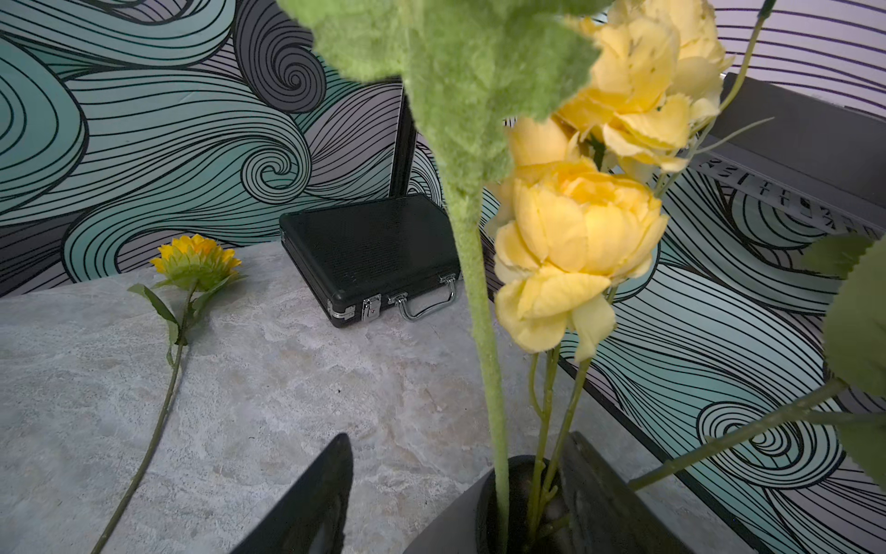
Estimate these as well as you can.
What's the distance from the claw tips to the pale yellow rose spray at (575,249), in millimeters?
69
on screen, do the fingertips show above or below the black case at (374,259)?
below
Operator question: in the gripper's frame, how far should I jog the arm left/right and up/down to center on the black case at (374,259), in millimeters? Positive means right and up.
(-126, -114)
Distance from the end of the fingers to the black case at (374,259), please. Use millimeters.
428
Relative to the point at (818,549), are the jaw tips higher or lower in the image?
higher
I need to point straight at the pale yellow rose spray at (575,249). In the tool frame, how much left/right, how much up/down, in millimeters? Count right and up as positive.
(38, 51)
